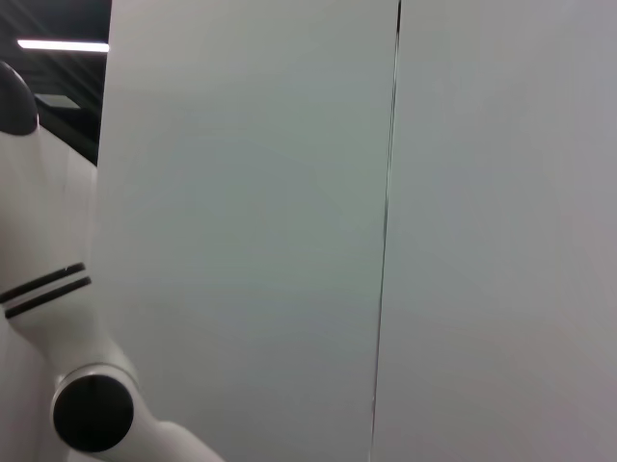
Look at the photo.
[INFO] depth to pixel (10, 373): 1.85 metres
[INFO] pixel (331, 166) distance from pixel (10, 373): 1.55 metres
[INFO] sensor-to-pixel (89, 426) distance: 0.44 metres
